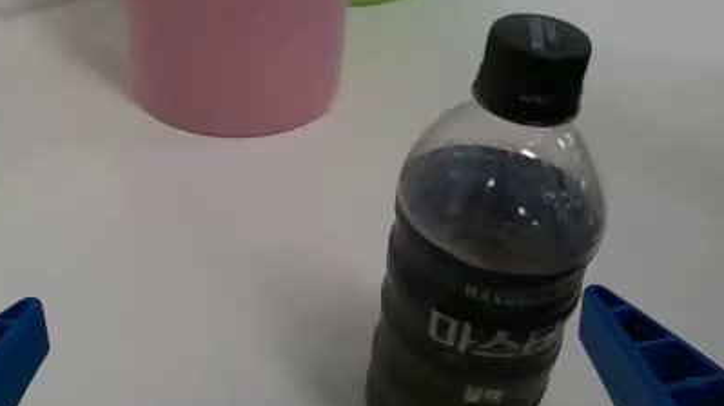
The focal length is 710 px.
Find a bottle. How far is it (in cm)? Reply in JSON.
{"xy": [489, 256], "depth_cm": 21.7}
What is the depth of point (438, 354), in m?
0.244
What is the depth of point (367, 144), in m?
0.482
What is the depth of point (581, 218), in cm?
21.7
